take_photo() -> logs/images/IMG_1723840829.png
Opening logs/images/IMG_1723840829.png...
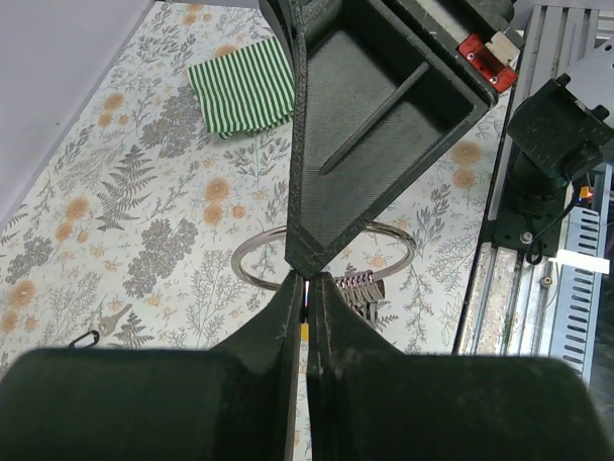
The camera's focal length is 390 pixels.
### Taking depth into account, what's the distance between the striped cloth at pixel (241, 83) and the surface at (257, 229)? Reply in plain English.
Just about 26 centimeters.

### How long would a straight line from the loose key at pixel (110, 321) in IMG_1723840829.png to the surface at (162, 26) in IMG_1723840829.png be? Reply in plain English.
They're about 58 centimeters apart.

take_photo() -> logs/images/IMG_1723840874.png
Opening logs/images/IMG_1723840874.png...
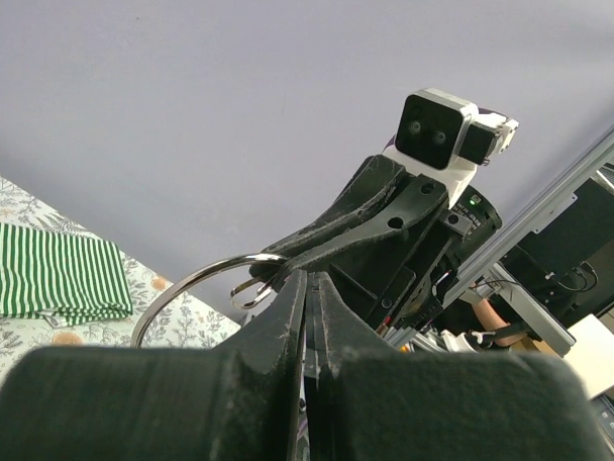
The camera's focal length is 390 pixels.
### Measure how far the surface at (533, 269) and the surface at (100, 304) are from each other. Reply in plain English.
My estimate is 91 centimeters.

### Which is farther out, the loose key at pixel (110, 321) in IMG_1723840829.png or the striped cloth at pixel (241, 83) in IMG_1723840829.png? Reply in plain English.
I think the striped cloth.

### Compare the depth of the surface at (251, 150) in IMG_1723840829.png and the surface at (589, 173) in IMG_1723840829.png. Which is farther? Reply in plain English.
The surface at (251, 150) in IMG_1723840829.png.

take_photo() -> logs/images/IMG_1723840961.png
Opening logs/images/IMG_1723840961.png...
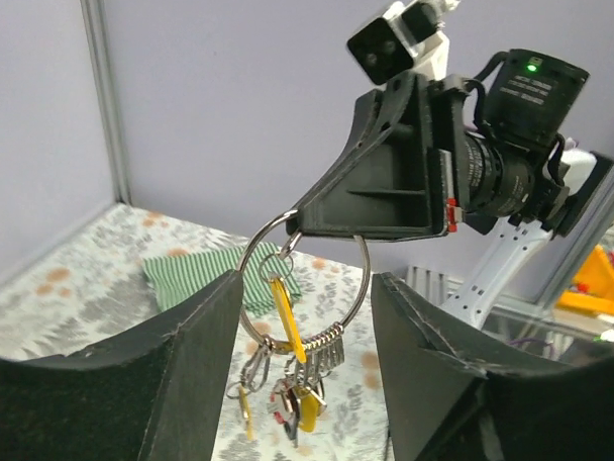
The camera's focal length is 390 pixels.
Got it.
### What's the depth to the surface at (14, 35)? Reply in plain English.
Maybe 65 centimeters.

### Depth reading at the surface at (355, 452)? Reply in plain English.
That's 55 centimeters.

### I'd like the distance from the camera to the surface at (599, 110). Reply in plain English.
Roughly 64 centimeters from the viewpoint.

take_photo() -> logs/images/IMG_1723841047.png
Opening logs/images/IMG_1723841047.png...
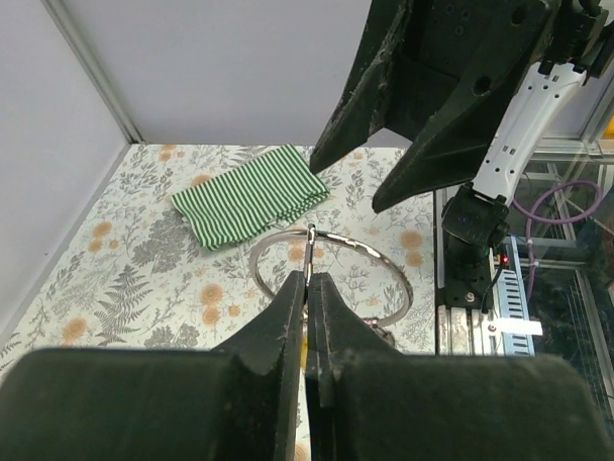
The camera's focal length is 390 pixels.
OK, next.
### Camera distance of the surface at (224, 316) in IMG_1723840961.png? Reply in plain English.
12 centimeters, roughly.

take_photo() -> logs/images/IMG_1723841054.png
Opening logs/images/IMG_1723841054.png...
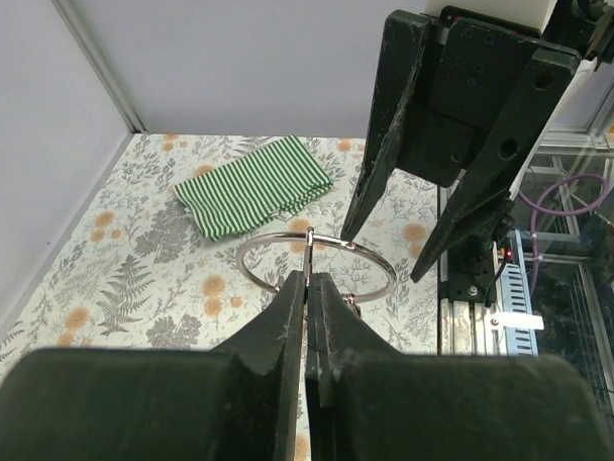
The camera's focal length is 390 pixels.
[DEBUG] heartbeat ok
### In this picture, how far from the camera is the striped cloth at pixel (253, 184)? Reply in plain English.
78 centimeters, roughly.

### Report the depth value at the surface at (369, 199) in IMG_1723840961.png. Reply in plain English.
22 centimeters or so.

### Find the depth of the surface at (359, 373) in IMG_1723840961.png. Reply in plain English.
About 65 centimeters from the camera.

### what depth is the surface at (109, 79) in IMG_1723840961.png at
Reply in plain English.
It's about 84 centimeters away.

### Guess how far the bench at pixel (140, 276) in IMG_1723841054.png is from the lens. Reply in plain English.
The bench at pixel (140, 276) in IMG_1723841054.png sits about 70 centimeters away.

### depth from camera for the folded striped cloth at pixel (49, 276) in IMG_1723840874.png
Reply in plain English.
About 62 centimeters.

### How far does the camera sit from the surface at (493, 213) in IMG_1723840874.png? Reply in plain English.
Around 30 centimeters.

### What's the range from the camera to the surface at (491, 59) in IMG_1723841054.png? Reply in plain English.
Estimated at 19 centimeters.

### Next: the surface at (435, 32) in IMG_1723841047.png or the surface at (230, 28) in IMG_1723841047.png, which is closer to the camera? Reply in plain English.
The surface at (435, 32) in IMG_1723841047.png, I think.

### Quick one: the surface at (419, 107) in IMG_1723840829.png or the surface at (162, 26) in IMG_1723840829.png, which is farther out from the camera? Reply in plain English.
My answer is the surface at (162, 26) in IMG_1723840829.png.

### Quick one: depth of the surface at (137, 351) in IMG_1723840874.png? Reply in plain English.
Estimated at 3 centimeters.

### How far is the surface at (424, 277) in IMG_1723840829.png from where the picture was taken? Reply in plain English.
I'd estimate 47 centimeters.

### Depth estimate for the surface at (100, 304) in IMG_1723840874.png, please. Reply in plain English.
About 63 centimeters from the camera.

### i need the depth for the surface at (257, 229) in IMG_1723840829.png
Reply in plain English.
Roughly 55 centimeters.

